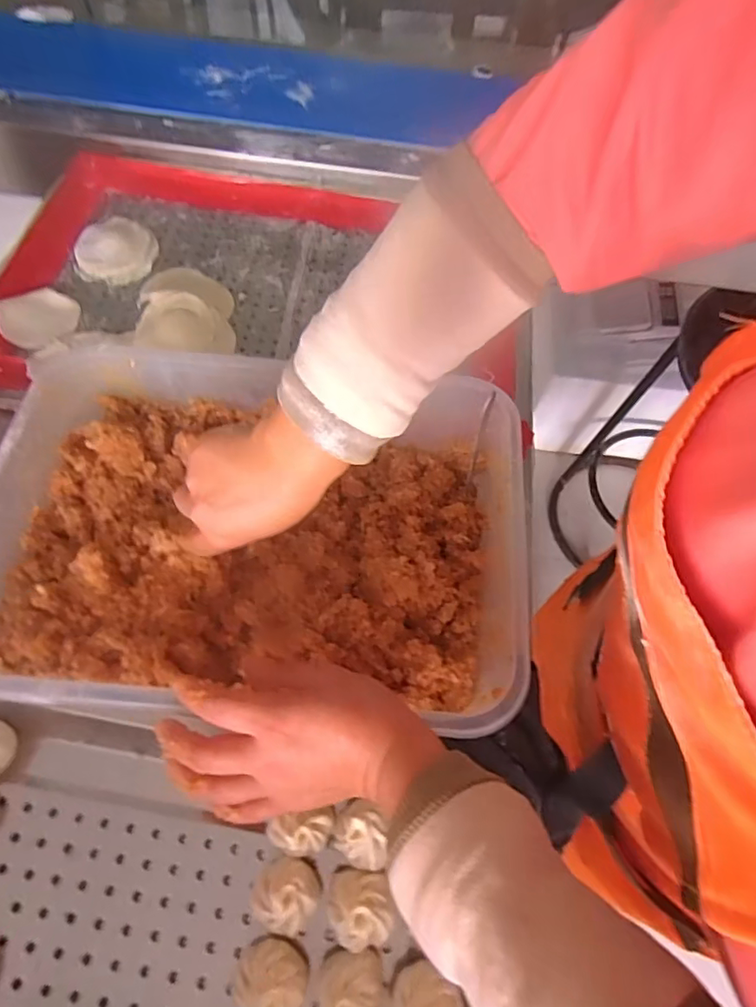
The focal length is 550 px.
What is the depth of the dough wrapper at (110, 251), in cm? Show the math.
Endpoints: (73, 250), (159, 250)
Physical size ≈ 10.2 cm
Size in the image = 159 - 73 = 86 px
Depth = focal length * physical size / size in the image = 550 * 10.2 / 86 = 65.2 cm
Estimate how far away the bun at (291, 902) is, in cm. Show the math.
Endpoints: (287, 856), (287, 937)
Physical size ≈ 4.8 cm
Size in the image = 937 - 856 = 81 px
Depth = focal length * physical size / size in the image = 550 * 4.8 / 81 = 32.6 cm
